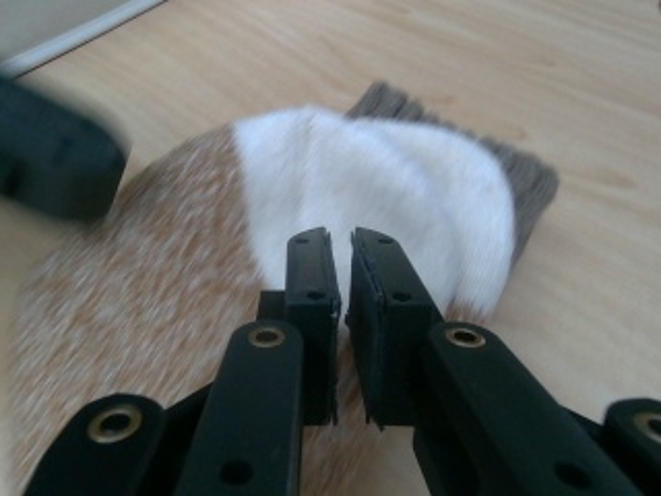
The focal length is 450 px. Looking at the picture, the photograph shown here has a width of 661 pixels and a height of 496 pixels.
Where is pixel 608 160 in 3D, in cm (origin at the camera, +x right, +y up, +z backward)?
(12.7, 4.0, -21.6)

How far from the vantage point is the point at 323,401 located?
0.245 ft

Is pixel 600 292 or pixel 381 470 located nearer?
pixel 381 470

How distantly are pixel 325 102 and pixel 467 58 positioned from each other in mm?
89

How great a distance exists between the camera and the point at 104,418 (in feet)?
0.18

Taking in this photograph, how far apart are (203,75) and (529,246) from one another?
20.2 centimetres

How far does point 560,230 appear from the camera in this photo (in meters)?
0.19

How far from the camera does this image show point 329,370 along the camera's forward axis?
0.07m

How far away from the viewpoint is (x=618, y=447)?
56 mm

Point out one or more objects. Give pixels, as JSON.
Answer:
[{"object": "sock", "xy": [374, 176]}]

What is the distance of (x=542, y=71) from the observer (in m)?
0.26

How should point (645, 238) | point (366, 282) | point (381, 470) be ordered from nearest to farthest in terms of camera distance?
point (366, 282) < point (381, 470) < point (645, 238)

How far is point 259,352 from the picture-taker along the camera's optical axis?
0.06 m

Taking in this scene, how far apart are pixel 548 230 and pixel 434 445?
15.1 centimetres

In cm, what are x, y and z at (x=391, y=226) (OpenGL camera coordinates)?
(1.4, 0.5, -10.8)

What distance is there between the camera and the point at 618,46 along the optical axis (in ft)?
0.88

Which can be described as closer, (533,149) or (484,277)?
(484,277)

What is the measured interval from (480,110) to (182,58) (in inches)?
7.08
